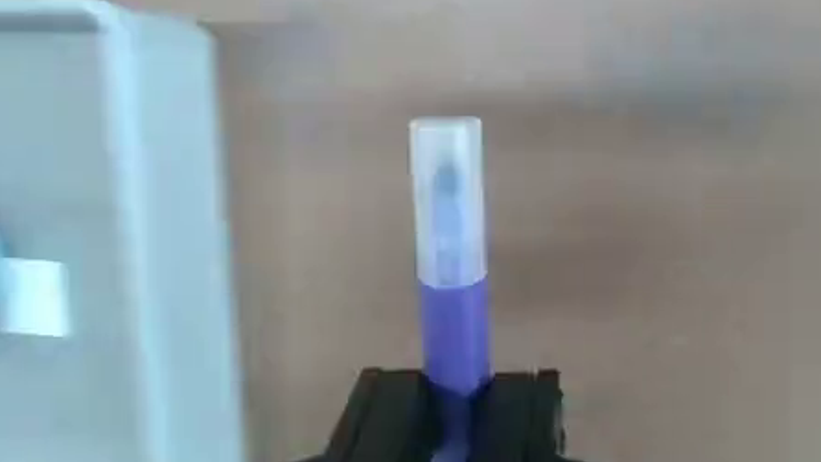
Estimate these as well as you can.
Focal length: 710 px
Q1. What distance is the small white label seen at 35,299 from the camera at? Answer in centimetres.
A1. Depth: 40.0 centimetres.

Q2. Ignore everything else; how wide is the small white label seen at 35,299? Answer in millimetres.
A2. 39 millimetres, roughly.

